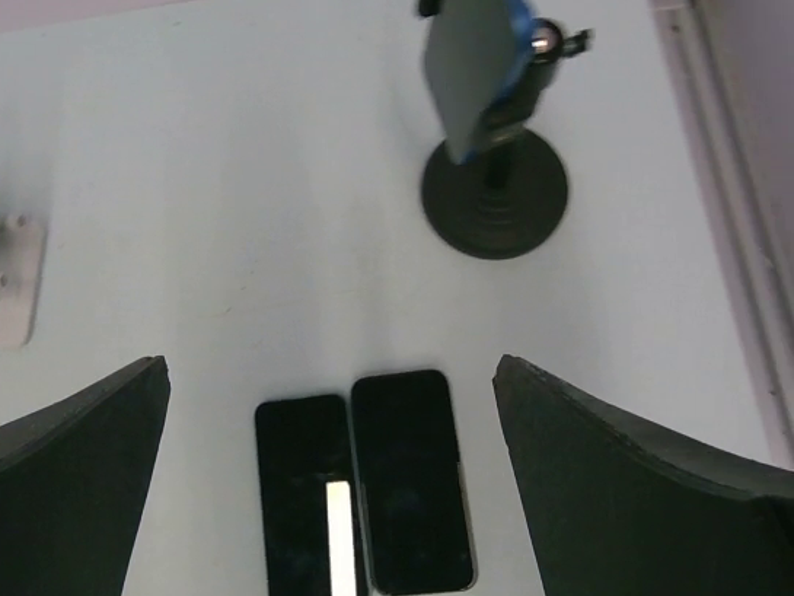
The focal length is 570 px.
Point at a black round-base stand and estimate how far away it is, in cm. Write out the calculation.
Position in the image: (496, 185)
Endpoints: (425, 209), (567, 186)
Apparent span = sqrt((567 - 425)**2 + (209 - 186)**2) = 144 px
Real span ~ 10.6 cm
Distance = focal length * real span / apparent span = 570 * 10.6 / 144 = 42.0 cm
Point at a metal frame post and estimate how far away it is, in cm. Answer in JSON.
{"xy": [707, 53], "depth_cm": 46.9}
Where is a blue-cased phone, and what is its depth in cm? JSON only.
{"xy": [474, 38], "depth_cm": 25.3}
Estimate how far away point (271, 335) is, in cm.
43.4
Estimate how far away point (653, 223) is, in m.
0.418
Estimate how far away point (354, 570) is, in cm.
37.9
